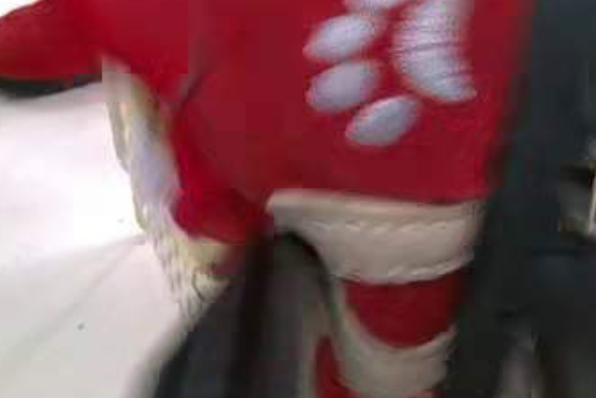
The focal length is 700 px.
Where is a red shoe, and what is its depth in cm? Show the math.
Position in the image: (27, 54)
Edge pixels: (12, 11), (49, 94)
Size in the image = √((49 − 12)² + (94 − 11)²) = 91 px
Real size ≈ 5.2 cm
Depth = focal length × real size / size in the image = 700 × 5.2 / 91 = 40.0 cm
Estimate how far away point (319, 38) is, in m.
0.07
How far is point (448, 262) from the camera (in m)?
0.08
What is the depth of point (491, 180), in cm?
7.9
